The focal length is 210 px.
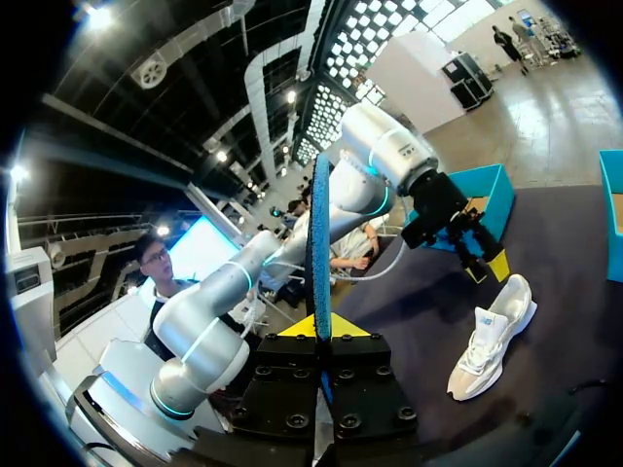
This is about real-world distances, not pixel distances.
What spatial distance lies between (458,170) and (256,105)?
597.5 cm

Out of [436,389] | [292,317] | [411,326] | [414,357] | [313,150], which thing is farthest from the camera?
[313,150]

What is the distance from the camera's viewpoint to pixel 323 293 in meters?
0.092

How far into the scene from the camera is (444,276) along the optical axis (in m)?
0.591

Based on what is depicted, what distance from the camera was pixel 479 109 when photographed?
3184 millimetres

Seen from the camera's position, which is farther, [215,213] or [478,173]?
[215,213]

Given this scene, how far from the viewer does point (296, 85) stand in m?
5.746

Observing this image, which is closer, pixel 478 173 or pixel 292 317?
pixel 478 173

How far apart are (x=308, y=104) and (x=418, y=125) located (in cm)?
461.0

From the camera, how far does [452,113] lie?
389.0cm

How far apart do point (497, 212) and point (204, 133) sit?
22.828 ft

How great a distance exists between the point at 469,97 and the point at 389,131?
5.617 m

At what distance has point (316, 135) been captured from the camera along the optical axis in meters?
7.817

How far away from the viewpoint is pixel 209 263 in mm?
1640

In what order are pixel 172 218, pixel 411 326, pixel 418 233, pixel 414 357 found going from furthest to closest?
pixel 172 218 → pixel 411 326 → pixel 414 357 → pixel 418 233

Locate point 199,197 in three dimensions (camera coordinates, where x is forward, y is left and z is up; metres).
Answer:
(6.218, 4.507, 1.510)

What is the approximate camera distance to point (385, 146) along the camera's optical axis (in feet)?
0.941

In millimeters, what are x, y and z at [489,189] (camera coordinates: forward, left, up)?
(590, -634, 194)

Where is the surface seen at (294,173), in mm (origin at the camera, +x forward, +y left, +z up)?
(7823, 1231, 2615)

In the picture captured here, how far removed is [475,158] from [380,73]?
421.5 cm

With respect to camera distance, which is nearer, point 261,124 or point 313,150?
point 261,124

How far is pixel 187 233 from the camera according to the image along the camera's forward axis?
1.554 m

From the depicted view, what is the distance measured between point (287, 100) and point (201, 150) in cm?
354.4
